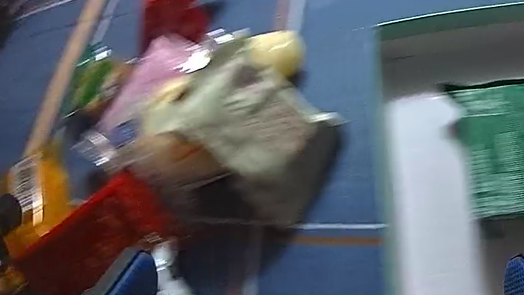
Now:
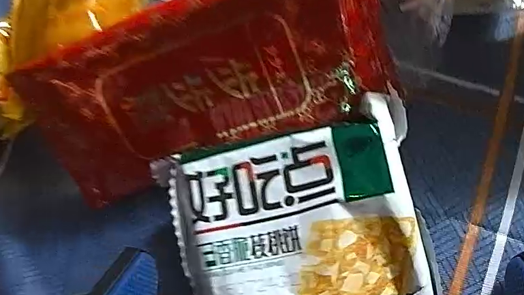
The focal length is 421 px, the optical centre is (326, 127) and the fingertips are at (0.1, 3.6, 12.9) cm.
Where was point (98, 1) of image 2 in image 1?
[42, 217]
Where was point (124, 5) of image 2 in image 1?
[57, 214]
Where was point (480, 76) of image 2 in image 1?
[229, 213]
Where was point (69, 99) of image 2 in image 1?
[41, 270]
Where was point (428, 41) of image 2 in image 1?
[188, 206]
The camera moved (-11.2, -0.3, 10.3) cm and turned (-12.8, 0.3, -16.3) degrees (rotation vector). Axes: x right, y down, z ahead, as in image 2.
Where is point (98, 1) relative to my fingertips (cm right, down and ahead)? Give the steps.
Same point in image 1: (42, 217)
Lens distortion: too large to triangulate
Depth by eye ≈ 12.1 cm
Right of the camera ≈ -7.6 cm
Down from the camera ≈ -4.2 cm
From the fingertips = (right, down, depth) - fingertips = (-7.6, -4.2, 12.1) - (0.1, 3.6, 12.9) = (-7.7, -7.8, -0.8) cm
Between the fingers? no
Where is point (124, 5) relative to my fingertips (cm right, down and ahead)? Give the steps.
Same point in image 1: (57, 214)
Lens distortion: too large to triangulate
Depth by eye ≈ 13.3 cm
Right of the camera ≈ -7.2 cm
Down from the camera ≈ -4.4 cm
From the fingertips = (right, down, depth) - fingertips = (-7.2, -4.4, 13.3) - (0.1, 3.6, 12.9) = (-7.3, -8.0, 0.4) cm
Between the fingers? no
